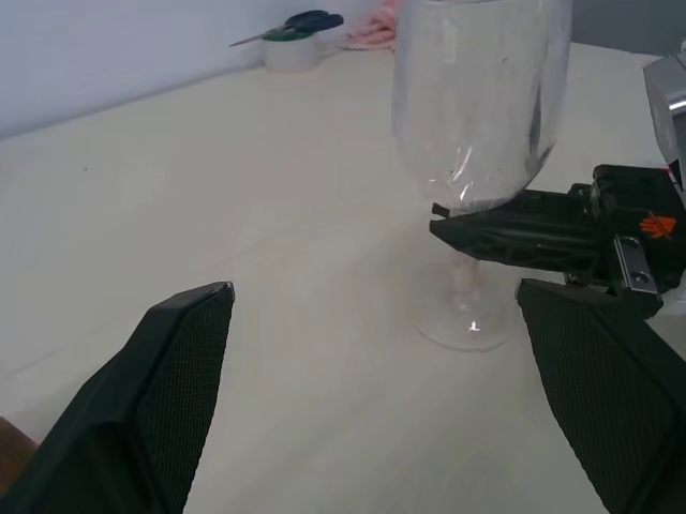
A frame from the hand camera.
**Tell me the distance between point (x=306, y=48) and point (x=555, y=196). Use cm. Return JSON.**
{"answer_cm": 57.3}

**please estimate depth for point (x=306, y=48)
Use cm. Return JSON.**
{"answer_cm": 66.3}

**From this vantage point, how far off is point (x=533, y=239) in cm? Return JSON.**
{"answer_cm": 18.4}

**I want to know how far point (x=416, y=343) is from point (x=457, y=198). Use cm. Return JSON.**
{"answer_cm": 9.6}

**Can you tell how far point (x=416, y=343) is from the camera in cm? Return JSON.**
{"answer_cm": 24.6}

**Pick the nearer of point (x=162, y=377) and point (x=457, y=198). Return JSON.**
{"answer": "point (x=162, y=377)"}

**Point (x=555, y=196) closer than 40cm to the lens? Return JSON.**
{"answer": true}

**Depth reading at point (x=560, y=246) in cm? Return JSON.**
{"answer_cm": 18.2}

